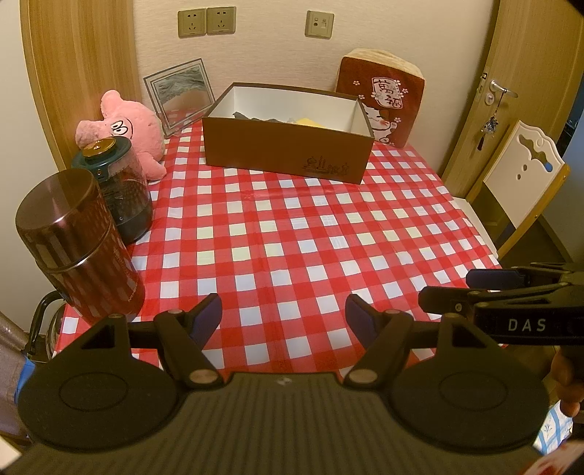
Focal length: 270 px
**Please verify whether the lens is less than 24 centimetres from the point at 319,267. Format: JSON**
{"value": false}

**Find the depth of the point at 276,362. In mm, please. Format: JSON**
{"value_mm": 311}

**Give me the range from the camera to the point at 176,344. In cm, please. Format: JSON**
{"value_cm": 7.5}

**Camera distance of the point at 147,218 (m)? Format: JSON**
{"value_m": 0.427}

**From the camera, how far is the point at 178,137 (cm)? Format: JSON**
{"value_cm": 65.9}

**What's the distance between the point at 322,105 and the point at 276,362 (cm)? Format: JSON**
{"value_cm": 64.0}

